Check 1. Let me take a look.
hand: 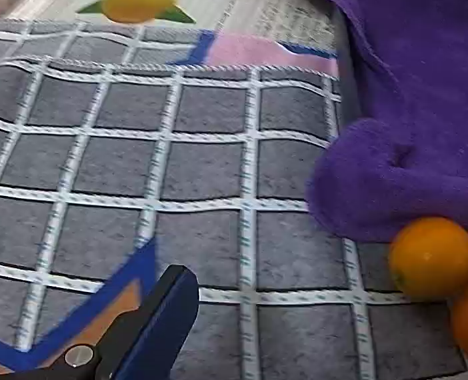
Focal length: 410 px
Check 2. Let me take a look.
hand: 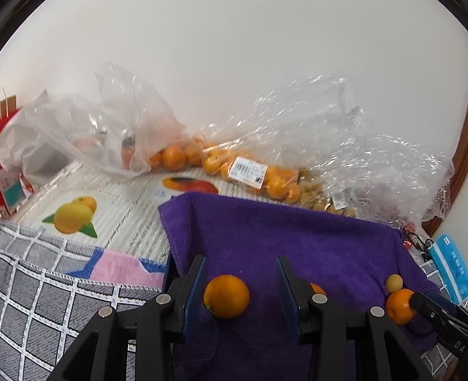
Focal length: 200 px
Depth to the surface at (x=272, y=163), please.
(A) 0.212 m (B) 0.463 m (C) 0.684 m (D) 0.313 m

D

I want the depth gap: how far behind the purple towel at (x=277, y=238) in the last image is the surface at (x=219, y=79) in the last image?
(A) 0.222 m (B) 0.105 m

B

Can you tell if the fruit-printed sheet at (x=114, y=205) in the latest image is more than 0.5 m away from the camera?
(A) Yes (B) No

B

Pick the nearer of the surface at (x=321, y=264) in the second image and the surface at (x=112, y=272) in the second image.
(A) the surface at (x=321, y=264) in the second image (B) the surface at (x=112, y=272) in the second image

B

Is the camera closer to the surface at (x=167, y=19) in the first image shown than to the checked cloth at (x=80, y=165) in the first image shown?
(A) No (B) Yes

A

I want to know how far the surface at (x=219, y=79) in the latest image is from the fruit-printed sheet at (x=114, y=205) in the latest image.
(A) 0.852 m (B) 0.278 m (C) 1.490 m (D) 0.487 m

B

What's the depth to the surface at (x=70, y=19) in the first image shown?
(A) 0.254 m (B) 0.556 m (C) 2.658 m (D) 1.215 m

A

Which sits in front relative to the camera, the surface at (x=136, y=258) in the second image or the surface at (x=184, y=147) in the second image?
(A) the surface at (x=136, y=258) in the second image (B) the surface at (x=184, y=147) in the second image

A

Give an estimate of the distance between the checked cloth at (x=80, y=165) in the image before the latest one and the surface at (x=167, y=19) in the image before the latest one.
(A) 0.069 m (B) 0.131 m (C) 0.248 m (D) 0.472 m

B

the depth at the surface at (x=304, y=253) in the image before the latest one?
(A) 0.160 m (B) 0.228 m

A

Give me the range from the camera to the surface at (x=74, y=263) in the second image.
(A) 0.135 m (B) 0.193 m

A

